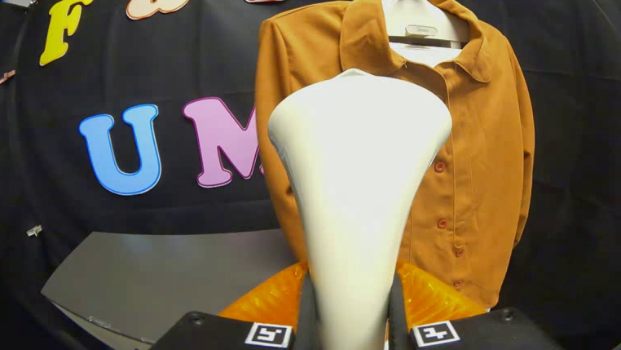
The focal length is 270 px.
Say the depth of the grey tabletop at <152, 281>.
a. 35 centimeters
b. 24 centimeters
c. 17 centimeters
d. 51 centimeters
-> a
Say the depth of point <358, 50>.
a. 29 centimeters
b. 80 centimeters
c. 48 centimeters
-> a
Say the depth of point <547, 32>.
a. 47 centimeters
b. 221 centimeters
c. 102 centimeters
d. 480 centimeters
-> a
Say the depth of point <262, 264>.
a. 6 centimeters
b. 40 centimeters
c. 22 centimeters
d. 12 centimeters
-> b
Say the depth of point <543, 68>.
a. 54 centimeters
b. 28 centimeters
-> a
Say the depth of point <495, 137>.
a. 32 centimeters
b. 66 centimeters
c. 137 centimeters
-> a
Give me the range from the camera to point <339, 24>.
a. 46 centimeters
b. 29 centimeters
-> b
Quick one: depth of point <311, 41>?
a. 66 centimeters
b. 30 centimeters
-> b
